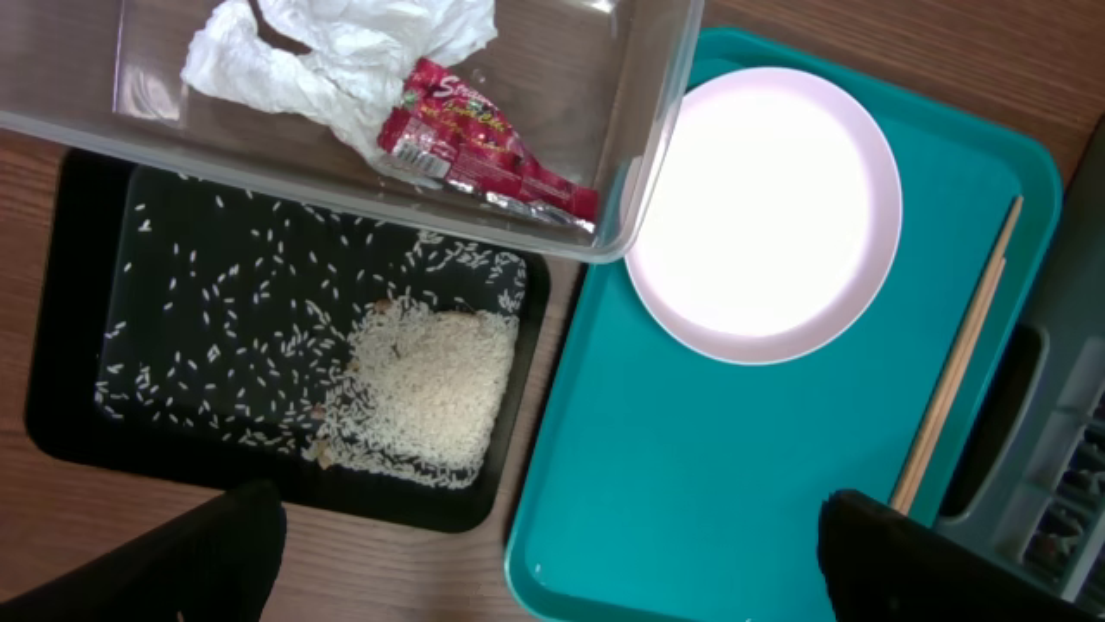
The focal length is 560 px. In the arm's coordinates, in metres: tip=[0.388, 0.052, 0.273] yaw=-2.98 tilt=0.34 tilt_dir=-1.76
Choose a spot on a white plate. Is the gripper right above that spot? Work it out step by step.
White plate: at (762, 258)
Spot straight below the gripper: (502, 305)
Gap right in the image ≈ 0.173 m
Gap up in the image ≈ 0.032 m
Image right, in the arm's axes = (cos(yaw), sin(yaw)) = (cos(-2.98), sin(-2.98)) = (-0.987, -0.161)
Image up, in the arm's axes = (-sin(yaw), cos(yaw)) = (0.161, -0.987)
Move = gap right × image right + gap up × image up = 0.173 × (-0.987, -0.161) + 0.032 × (0.161, -0.987) = (-0.166, -0.059) m
New position = tip + move = (0.388, 0.052) + (-0.166, -0.059) = (0.222, -0.007) m
Distance to move = √((-0.166)² + (-0.059)²) = 0.176 m
Lined up (within 0.02 m)? 0.176 ≥ 0.02, so no
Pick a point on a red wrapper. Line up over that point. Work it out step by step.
Red wrapper: at (451, 139)
Spot straight below the gripper: (502, 305)
Gap right in the image ≈ -0.030 m
Gap up in the image ≈ 0.100 m
Image right, in the arm's axes = (cos(yaw), sin(yaw)) = (cos(-2.98), sin(-2.98)) = (-0.987, -0.161)
Image up, in the arm's axes = (-sin(yaw), cos(yaw)) = (0.161, -0.987)
Move = gap right × image right + gap up × image up = -0.030 × (-0.987, -0.161) + 0.100 × (0.161, -0.987) = (0.046, -0.094) m
New position = tip + move = (0.388, 0.052) + (0.046, -0.094) = (0.434, -0.042) m
Distance to move = √(0.046² + (-0.094)²) = 0.105 m
Lined up before the move (within 0.02 m)? 0.105 ≥ 0.02, so no
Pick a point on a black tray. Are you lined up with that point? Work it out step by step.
Black tray: at (78, 434)
Spot straight below the gripper: (502, 305)
Gap right in the image ≈ -0.263 m
Gap up in the image ≈ -0.079 m
Image right, in the arm's axes = (cos(yaw), sin(yaw)) = (cos(-2.98), sin(-2.98)) = (-0.987, -0.161)
Image up, in the arm's axes = (-sin(yaw), cos(yaw)) = (0.161, -0.987)
Move = gap right × image right + gap up × image up = -0.263 × (-0.987, -0.161) + (-0.079) × (0.161, -0.987) = (0.247, 0.120) m
New position = tip + move = (0.388, 0.052) + (0.247, 0.120) = (0.635, 0.172) m
Distance to move = √(0.247² + 0.120²) = 0.275 m
Lined up (within 0.02 m)? 0.275 ≥ 0.02, so no
